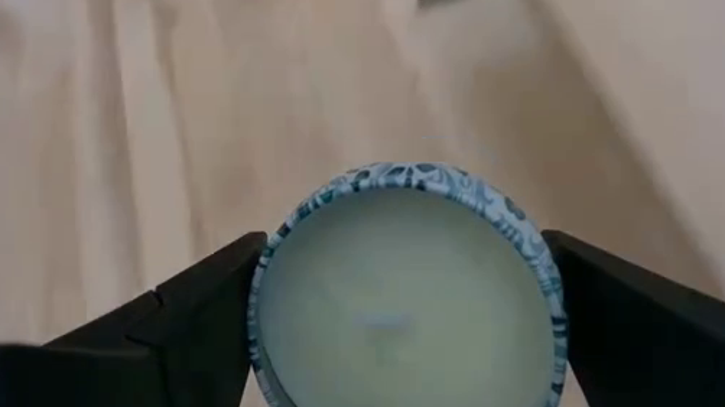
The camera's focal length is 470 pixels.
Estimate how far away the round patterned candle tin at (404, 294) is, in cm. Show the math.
Real size ≈ 5.7 cm
Opposite edges: (250, 294), (562, 294)
Apparent size = 562 - 250 = 312 px
Distance = focal length * real size / apparent size = 470 * 5.7 / 312 = 8.6 cm
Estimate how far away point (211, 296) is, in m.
0.074
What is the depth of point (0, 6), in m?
0.467
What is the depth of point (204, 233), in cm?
34.1
